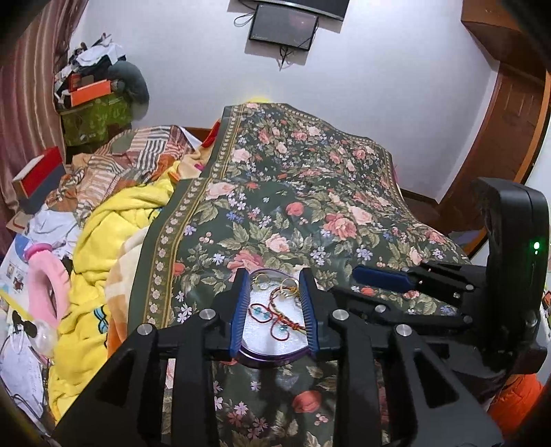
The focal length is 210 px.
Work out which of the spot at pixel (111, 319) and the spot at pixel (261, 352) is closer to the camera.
the spot at pixel (261, 352)
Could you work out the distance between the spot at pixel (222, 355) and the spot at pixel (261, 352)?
112 mm
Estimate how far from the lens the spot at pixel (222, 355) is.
65 mm
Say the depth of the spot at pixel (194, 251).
247 mm
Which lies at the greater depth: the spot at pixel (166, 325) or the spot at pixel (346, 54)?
the spot at pixel (346, 54)
